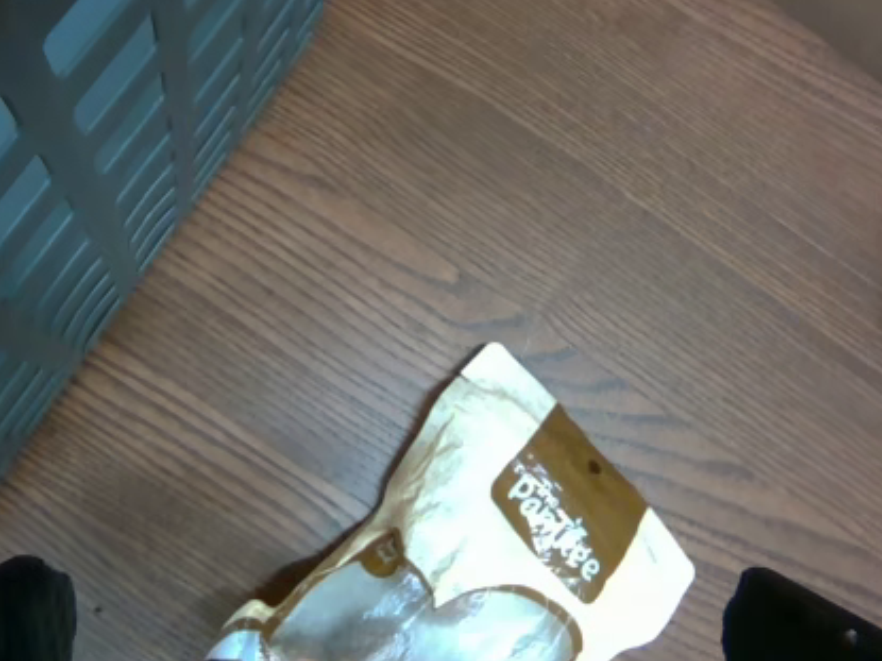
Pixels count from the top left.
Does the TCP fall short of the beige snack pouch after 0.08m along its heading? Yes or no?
Yes.
